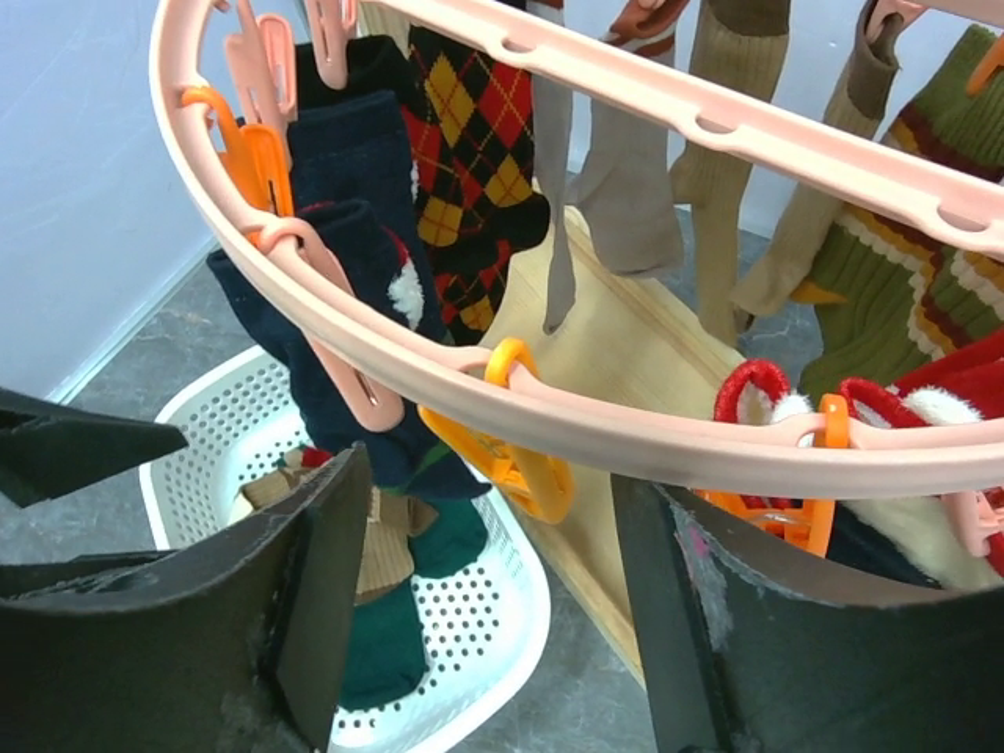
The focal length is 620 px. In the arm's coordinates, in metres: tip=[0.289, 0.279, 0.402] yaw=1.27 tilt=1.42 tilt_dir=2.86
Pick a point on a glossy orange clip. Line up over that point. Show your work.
Glossy orange clip: at (803, 526)
Going straight down, the gripper lands at: (491, 463)
Gap right in the image ≈ 0.074 m
Gap up in the image ≈ -0.015 m
Image right, in the arm's axes = (cos(yaw), sin(yaw)) = (cos(1.27), sin(1.27)) = (0.296, 0.955)
Image up, in the arm's axes = (-sin(yaw), cos(yaw)) = (-0.955, 0.296)
Move = gap right · image right + gap up · image up = 0.074 · (0.296, 0.955) + (-0.015) · (-0.955, 0.296) = (0.036, 0.066) m
New position = tip + move = (0.289, 0.279) + (0.036, 0.066) = (0.325, 0.345) m
Distance to move = √(0.036² + 0.066²) = 0.075 m
Lined up before moving (within 0.02 m)? 0.075 ≥ 0.02, so no
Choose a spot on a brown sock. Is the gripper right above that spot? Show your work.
Brown sock: at (855, 110)
Going straight down, the gripper lands at: (491, 463)
Gap right in the image ≈ 0.186 m
Gap up in the image ≈ 0.228 m
Image right, in the arm's axes = (cos(yaw), sin(yaw)) = (cos(1.27), sin(1.27)) = (0.296, 0.955)
Image up, in the arm's axes = (-sin(yaw), cos(yaw)) = (-0.955, 0.296)
Move = gap right · image right + gap up · image up = 0.186 · (0.296, 0.955) + 0.228 · (-0.955, 0.296) = (-0.163, 0.245) m
New position = tip + move = (0.289, 0.279) + (-0.163, 0.245) = (0.126, 0.524) m
Distance to move = √((-0.163)² + 0.245²) = 0.294 m
Lined up (within 0.02 m)? 0.294 ≥ 0.02, so no
